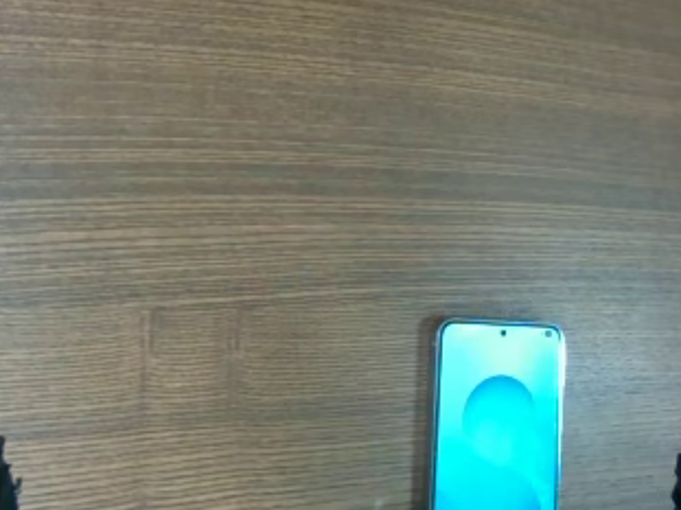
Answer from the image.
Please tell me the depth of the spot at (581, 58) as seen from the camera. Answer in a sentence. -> The distance between the lens and the spot at (581, 58) is 38.3 centimeters.
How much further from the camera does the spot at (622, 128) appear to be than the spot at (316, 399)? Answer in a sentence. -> From the viewpoint, the spot at (622, 128) is farther than the spot at (316, 399) by approximately 6.8 centimeters.
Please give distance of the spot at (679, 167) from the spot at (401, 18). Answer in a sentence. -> The straight-line distance between the spot at (679, 167) and the spot at (401, 18) is 18.6 centimeters.
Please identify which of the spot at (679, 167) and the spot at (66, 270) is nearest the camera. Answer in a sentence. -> Of the spot at (679, 167) and the spot at (66, 270), nearest the camera position is the spot at (66, 270).
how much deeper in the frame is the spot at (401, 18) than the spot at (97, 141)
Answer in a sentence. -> The depth of the spot at (401, 18) exceeds that of the spot at (97, 141) by 5.1 centimeters.
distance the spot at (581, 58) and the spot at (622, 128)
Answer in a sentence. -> In the real scene, the spot at (581, 58) and the spot at (622, 128) are separated by 4.6 centimeters, point to point.
